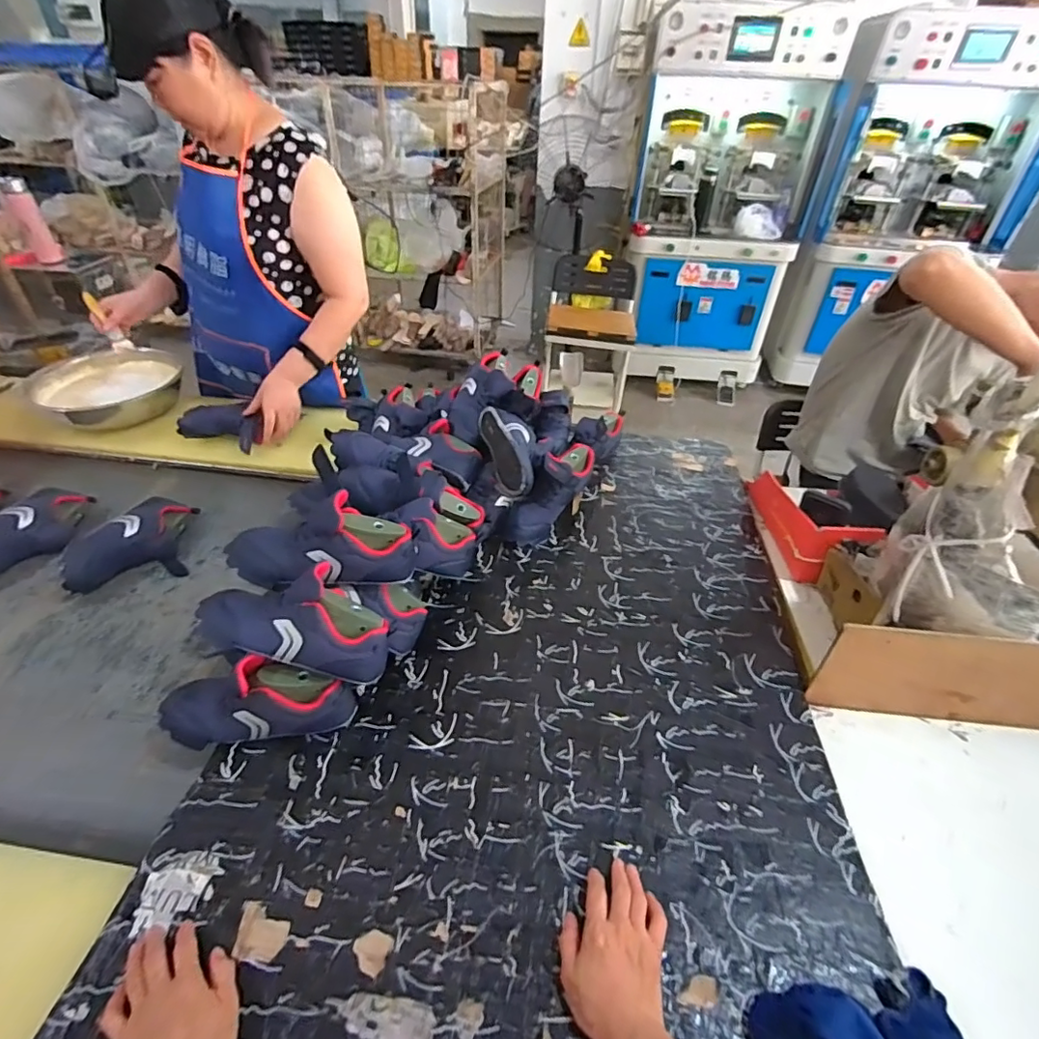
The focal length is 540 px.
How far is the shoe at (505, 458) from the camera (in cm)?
101.1
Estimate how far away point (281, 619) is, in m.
0.635
